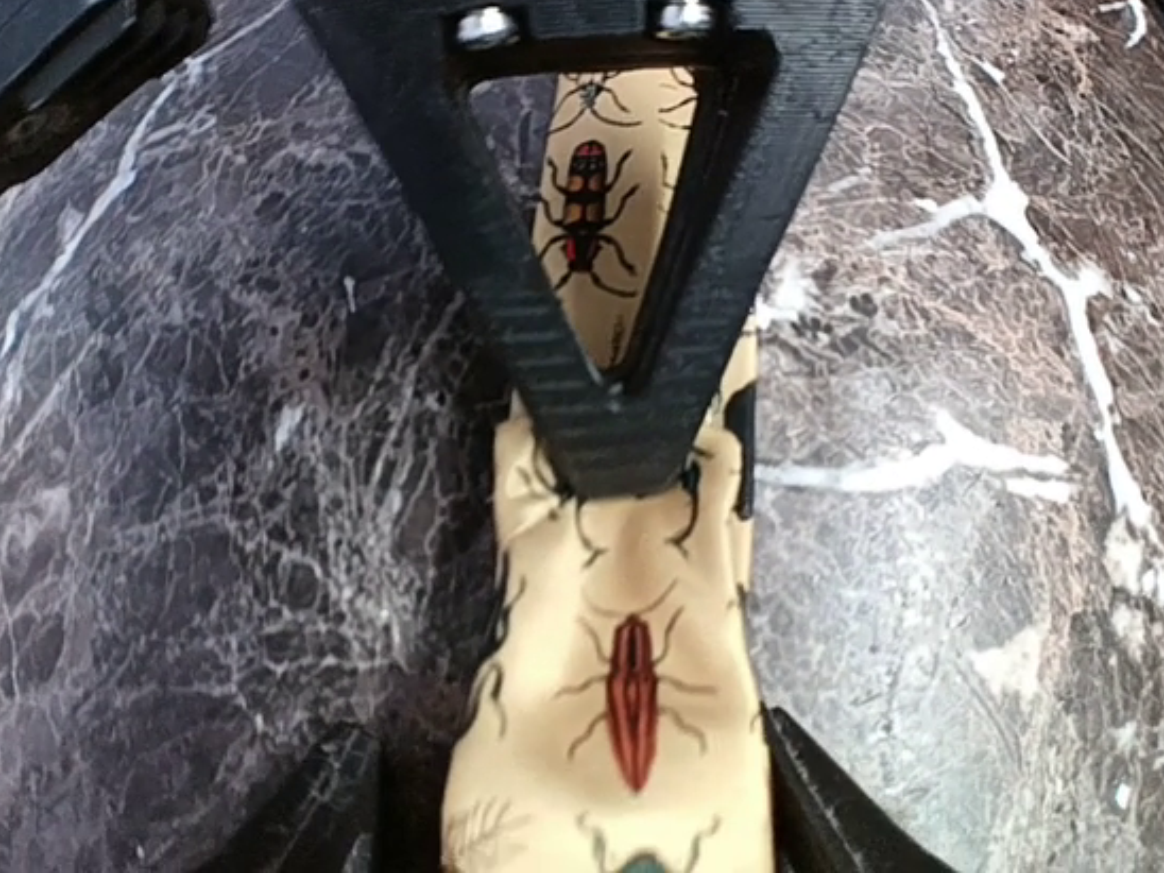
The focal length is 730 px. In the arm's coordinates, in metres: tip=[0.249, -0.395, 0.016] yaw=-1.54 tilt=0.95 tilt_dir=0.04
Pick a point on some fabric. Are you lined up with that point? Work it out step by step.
Fabric: pixel (627, 704)
Spot straight below the gripper: (562, 752)
Offset right in the image ≈ 0.008 m
Offset up in the image ≈ 0.005 m
Image right, in the arm's axes = (cos(yaw), sin(yaw)) = (cos(-1.54), sin(-1.54)) = (0.031, -1.000)
Image up, in the arm's axes = (-sin(yaw), cos(yaw)) = (1.000, 0.031)
Move = offset right × image right + offset up × image up = 0.008 × (0.031, -1.000) + 0.005 × (1.000, 0.031) = (0.005, -0.008) m
Target = tip + move = (0.249, -0.395) + (0.005, -0.008) = (0.254, -0.403) m
Length of the move = √(0.005² + (-0.008)²) = 0.009 m
Lined up (within 0.02 m)? 0.009 < 0.02, so yes
